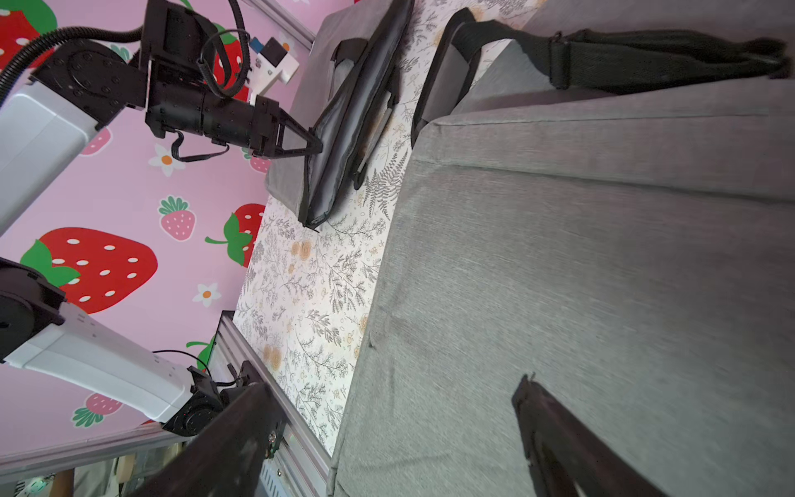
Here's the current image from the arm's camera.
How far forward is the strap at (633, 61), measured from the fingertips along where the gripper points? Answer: ~15.9 centimetres
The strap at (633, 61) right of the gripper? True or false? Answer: true
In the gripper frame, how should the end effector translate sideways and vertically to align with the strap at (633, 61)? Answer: right: 16.1 centimetres, up: 10.7 centimetres
